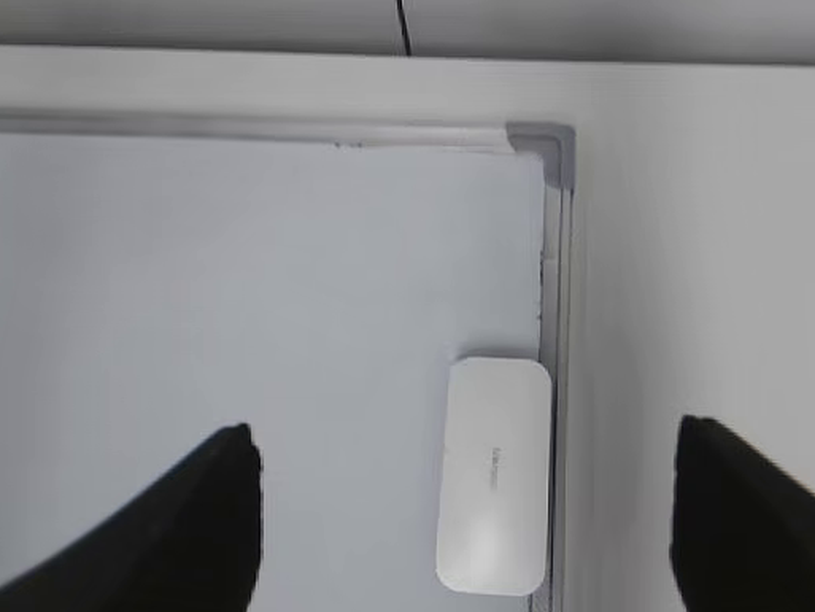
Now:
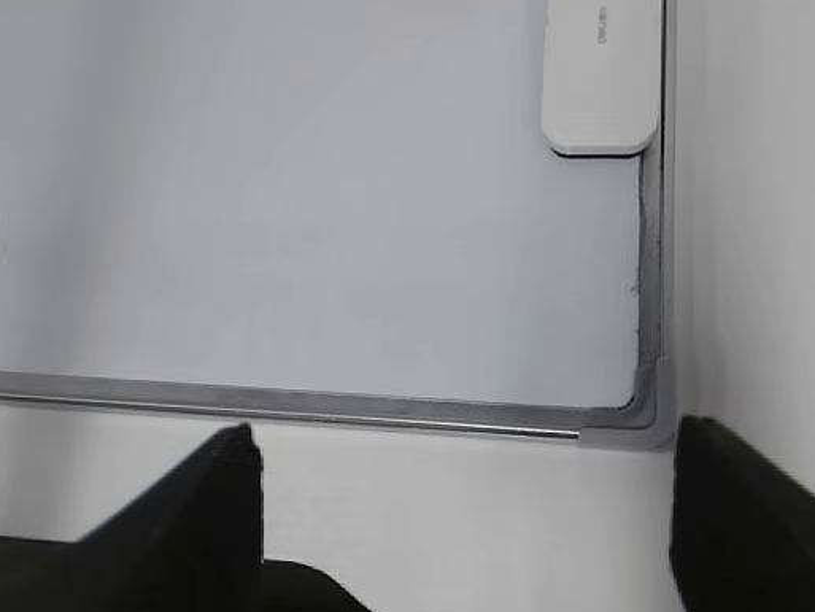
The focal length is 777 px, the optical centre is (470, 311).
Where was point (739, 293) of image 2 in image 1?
out of view
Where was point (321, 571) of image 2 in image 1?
out of view
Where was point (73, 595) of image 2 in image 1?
on the gripper
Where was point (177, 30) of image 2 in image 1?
[79, 410]
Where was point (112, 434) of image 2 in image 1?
out of view
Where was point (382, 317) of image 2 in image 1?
out of view
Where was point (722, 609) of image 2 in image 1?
on the gripper
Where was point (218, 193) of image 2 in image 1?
hidden
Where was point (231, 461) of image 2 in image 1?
on the gripper
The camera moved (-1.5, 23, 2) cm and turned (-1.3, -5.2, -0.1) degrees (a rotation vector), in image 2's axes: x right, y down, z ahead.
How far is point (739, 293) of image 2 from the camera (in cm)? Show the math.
Same point in image 1: out of view, so can't triangulate
Depth ≈ 40.9 cm
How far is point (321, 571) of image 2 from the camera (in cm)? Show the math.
Same point in image 1: out of view, so can't triangulate
Depth ≈ 40.3 cm
